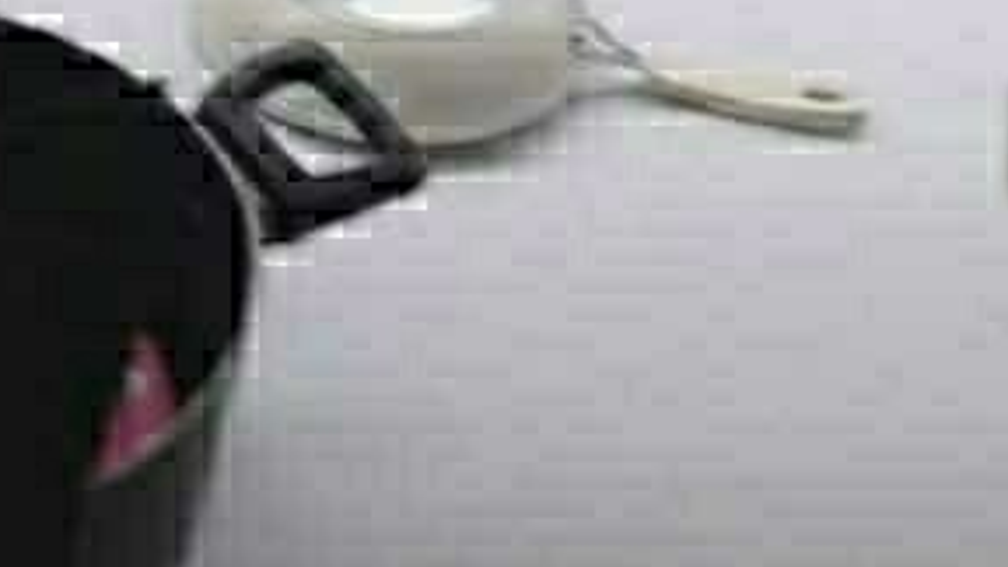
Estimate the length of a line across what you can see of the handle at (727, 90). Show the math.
Actual span ≈ 7.9 cm
Endpoints: (648, 76), (865, 116)
Span in the image = sqrt((865 - 648)^2 + (116 - 76)^2) = 221 px
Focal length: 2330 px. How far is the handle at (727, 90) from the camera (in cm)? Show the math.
Depth = focal length * actual span / span in the image = 2330 * 7.9 / 221 = 83.3 cm
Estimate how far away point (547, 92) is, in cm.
80.0
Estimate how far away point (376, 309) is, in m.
0.69
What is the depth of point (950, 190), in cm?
80.7
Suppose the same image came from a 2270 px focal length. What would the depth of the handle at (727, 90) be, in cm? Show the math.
Depth = focal length * actual span / span in the image = 2270 * 7.9 / 221 = 81.1 cm
